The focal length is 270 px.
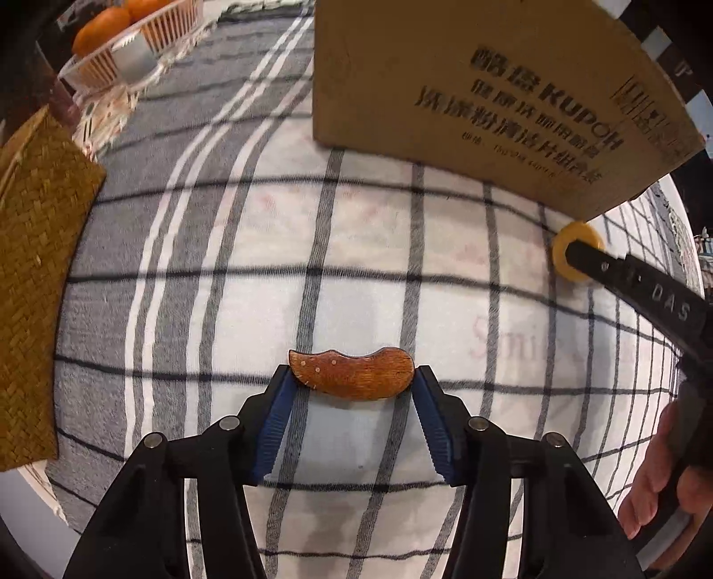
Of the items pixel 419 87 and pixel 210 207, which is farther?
pixel 210 207

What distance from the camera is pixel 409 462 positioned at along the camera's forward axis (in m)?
0.126

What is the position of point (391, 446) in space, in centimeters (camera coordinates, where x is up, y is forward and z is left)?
(-7.4, 12.7, -2.0)

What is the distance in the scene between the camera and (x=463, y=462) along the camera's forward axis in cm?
6.2

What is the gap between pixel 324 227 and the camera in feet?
0.473

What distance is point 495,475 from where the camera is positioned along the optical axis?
0.170ft

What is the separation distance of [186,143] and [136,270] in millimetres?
98

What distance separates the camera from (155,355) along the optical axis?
122 mm

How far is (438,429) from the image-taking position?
3.04 inches

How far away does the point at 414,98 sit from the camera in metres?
0.103

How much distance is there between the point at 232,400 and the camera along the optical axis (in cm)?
12.3

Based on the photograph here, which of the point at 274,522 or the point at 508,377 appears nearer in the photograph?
the point at 274,522

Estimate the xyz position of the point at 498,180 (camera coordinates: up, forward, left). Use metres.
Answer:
(0.083, 0.153, -0.099)

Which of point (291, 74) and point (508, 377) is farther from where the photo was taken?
point (291, 74)

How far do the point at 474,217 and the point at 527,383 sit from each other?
0.360 feet

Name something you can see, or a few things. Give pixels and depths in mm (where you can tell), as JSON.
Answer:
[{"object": "woven straw mat", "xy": [36, 276]}, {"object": "box", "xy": [486, 89], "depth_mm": 87}]

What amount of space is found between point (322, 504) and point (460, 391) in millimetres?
98

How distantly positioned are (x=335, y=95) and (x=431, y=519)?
0.238m
